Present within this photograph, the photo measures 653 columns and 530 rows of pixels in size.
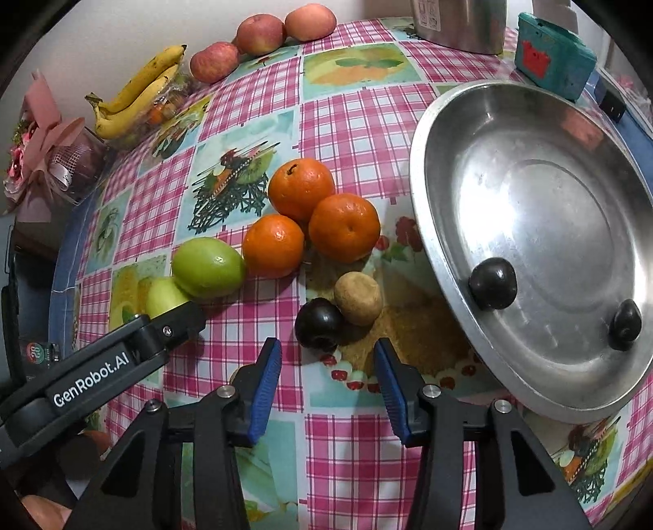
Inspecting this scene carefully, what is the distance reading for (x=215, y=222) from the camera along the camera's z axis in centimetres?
18.3

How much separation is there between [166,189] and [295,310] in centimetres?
21.0

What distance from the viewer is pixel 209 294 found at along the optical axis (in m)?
0.143

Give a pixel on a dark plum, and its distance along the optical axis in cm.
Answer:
[318,323], 11.9 cm

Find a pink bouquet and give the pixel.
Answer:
(49, 150)

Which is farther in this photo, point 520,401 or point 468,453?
point 468,453

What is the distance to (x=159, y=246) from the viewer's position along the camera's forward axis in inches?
7.87

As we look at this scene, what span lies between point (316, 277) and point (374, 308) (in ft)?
0.148

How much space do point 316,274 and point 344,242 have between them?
0.034m

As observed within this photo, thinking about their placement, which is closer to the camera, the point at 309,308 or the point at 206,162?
the point at 309,308

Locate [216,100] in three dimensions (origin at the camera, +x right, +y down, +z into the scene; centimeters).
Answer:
(-14.2, -23.5, 24.2)

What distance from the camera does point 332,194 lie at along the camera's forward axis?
139mm

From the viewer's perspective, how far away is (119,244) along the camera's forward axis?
229 mm

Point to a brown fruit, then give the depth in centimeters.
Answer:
(358, 299), 11.6 centimeters

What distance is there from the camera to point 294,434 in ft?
0.417

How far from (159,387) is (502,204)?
0.288 m

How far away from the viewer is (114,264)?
8.77 inches

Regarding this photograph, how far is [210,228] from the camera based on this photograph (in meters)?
0.183

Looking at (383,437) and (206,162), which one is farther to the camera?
(206,162)

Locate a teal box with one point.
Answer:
(550,61)

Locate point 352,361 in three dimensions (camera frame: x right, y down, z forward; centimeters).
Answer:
(1.5, 4.4, 13.0)

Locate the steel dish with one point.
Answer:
(424, 228)
